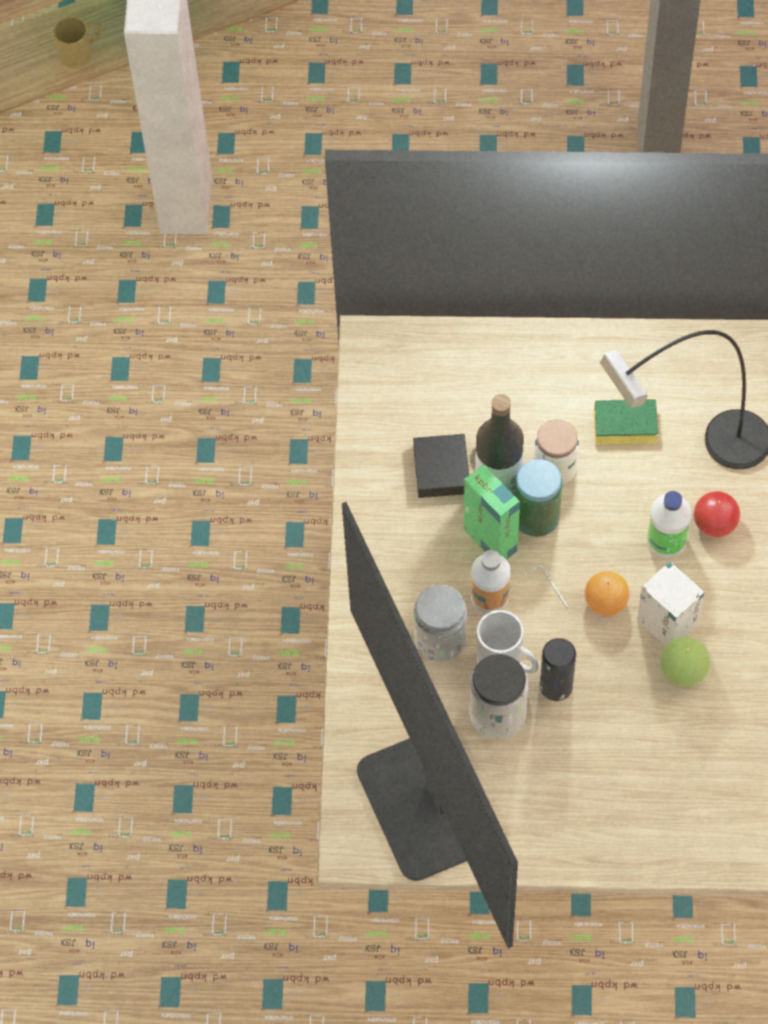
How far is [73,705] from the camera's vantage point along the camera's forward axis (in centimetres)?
516.4

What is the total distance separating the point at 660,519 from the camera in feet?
13.748

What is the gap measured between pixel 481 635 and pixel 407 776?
253 mm

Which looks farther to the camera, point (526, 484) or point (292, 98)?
point (292, 98)

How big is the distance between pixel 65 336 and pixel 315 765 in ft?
3.635

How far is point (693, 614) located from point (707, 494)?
0.220 meters

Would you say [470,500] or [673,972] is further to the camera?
[673,972]

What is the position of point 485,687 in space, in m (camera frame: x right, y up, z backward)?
(0.155, -0.268, -4.033)

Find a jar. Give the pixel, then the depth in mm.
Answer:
(538,497), 4186 mm

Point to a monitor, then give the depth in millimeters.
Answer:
[426,765], 3949 millimeters

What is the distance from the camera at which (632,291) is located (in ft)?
14.710

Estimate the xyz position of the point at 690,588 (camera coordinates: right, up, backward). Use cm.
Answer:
(47.8, -11.9, -412.2)

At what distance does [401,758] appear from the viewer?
4.126m

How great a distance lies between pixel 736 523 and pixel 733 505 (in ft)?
0.100

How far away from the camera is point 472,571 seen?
4172mm

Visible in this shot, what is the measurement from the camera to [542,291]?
4.492m

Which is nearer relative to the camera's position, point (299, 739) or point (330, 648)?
point (330, 648)

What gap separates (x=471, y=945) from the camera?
492.4cm

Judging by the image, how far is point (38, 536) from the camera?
5.335m
